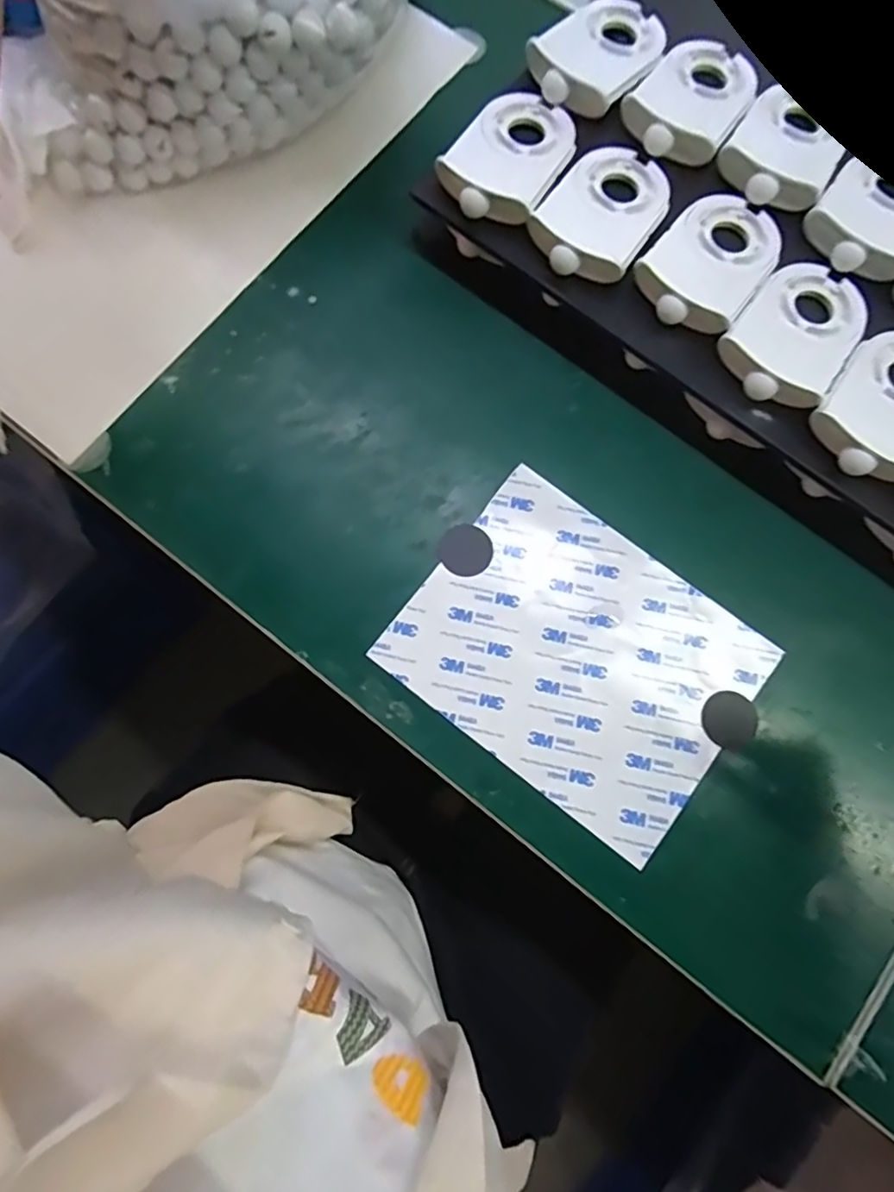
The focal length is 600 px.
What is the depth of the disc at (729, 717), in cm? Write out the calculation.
Edge pixels: (730, 691), (730, 752)
Physical size ≈ 3.2 cm
Apparent size = 752 − 691 = 61 px
Distance from the camera = focal length × physical size ÷ apparent size = 600 × 3.2 ÷ 61 = 31.5 cm
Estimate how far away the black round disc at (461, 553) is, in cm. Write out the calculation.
Edge pixels: (437, 550), (493, 550)
Physical size ≈ 3.1 cm
Apparent size = 493 − 437 = 56 px
Distance from the camera = focal length × physical size ÷ apparent size = 600 × 3.1 ÷ 56 = 33.2 cm
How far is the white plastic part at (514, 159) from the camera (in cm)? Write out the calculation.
Edge pixels: (560, 108), (462, 213)
Physical size ≈ 7.8 cm
Apparent size = √((560 − 462)² + (213 − 108)²) = 144 px
Distance from the camera = focal length × physical size ÷ apparent size = 600 × 7.8 ÷ 144 = 32.5 cm
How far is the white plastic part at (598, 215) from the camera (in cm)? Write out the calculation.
Edge pixels: (652, 161), (555, 273)
Physical size ≈ 8.1 cm
Apparent size = √((652 − 555)² + (273 − 161)²) = 148 px
Distance from the camera = focal length × physical size ÷ apparent size = 600 × 8.1 ÷ 148 = 32.8 cm
